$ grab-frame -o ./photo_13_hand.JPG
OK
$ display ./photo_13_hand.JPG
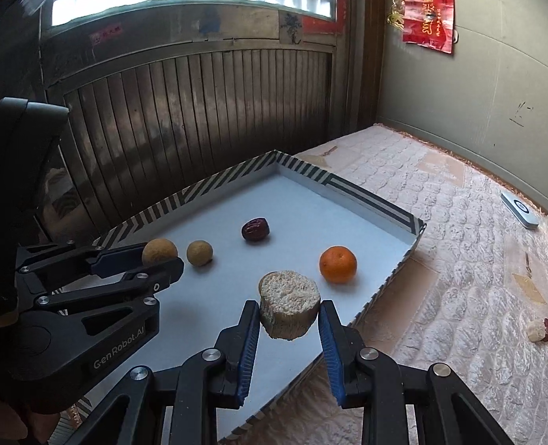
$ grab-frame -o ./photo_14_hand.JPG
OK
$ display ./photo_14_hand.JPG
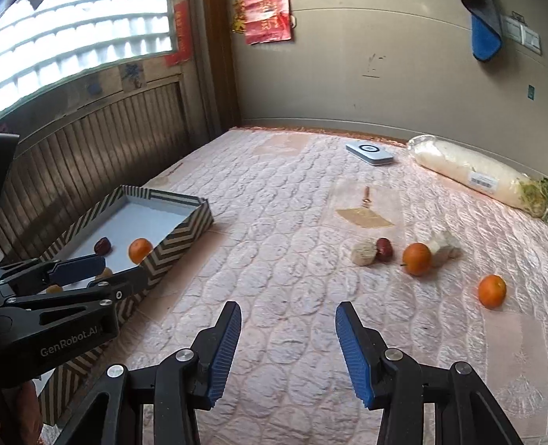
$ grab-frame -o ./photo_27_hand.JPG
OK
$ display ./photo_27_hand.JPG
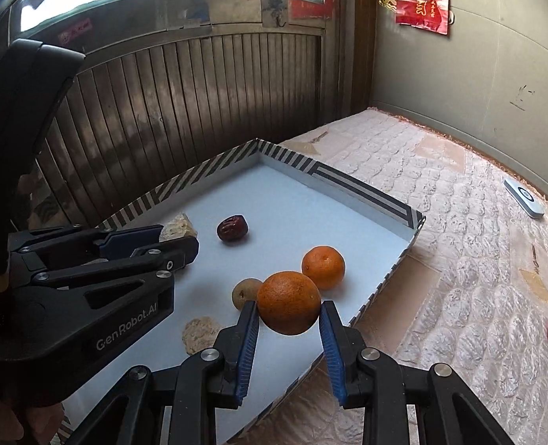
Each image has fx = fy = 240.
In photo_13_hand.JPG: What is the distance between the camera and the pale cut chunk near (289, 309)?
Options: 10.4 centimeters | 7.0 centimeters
10.4 centimeters
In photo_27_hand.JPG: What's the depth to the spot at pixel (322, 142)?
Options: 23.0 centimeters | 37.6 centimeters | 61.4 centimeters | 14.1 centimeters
37.6 centimeters
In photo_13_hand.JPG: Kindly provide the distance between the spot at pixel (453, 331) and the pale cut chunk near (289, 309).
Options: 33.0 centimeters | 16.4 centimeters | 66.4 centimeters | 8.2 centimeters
16.4 centimeters
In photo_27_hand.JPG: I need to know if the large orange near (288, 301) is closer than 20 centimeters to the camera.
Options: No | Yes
Yes
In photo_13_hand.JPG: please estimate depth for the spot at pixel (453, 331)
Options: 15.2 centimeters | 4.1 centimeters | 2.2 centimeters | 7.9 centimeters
15.2 centimeters
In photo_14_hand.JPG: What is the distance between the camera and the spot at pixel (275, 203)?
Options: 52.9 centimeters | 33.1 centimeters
33.1 centimeters
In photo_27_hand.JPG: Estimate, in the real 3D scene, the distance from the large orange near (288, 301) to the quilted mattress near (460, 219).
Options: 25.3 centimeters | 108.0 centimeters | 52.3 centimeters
25.3 centimeters
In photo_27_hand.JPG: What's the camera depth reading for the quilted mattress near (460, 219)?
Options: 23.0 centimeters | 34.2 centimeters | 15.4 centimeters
23.0 centimeters
